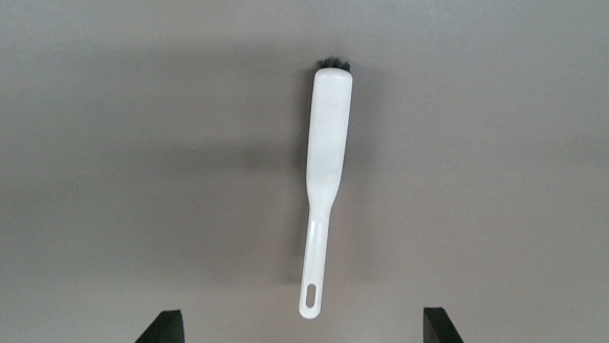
In the direction the gripper is pointing, how far off is the brush handle located at column 318, row 228, in meters? Answer: I'd say 0.294 m.
Check whether the end effector's approach axis comes within 0.02 m of the brush handle located at column 318, row 228. Answer: no
